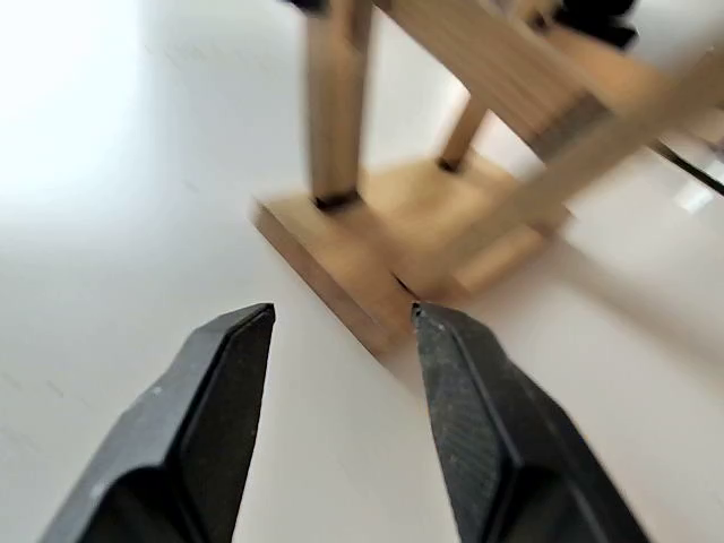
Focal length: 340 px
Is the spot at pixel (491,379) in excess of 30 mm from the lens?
Yes.
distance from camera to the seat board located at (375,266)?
About 195 mm.
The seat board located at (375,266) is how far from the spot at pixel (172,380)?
About 143 mm.
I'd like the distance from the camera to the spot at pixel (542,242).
About 281 mm.
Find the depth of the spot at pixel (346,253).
About 197 mm.
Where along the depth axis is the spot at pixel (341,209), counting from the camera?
About 224 mm.
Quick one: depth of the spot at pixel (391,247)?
About 210 mm.
